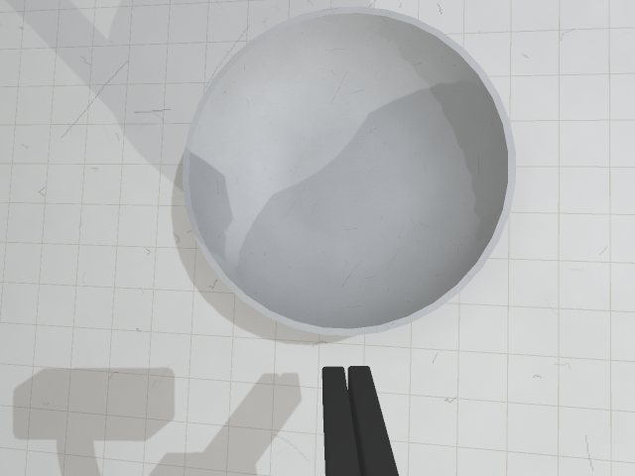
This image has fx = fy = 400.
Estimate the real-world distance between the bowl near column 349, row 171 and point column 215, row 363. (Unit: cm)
Measured point to point, the bowl near column 349, row 171 and point column 215, row 363 are 12.6 cm apart.
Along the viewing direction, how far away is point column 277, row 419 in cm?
From the lens, point column 277, row 419 is about 21.0 cm away.
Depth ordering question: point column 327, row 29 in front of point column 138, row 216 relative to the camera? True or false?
True
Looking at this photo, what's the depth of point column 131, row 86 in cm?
From the lens, point column 131, row 86 is about 23.2 cm away.
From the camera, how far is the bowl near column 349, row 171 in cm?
From where the picture was taken, the bowl near column 349, row 171 is about 20.9 cm away.
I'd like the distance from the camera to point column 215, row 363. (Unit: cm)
Relative to the camera, point column 215, row 363 sits at a depth of 21.6 cm.
